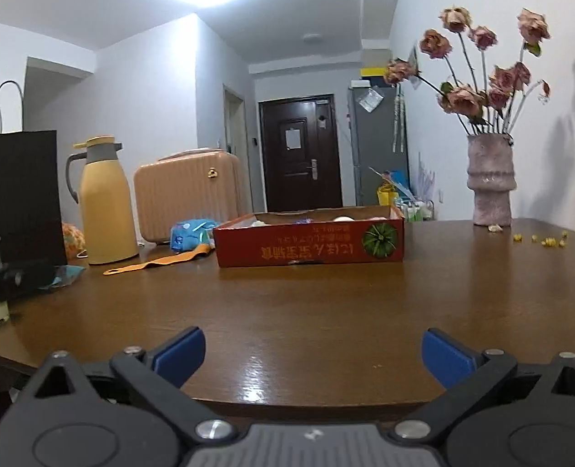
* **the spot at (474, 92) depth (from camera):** 61 centimetres.
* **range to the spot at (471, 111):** 62 centimetres.
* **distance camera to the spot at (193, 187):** 88 centimetres.
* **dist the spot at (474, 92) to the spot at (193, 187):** 73 centimetres.
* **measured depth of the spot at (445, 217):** 196 centimetres.
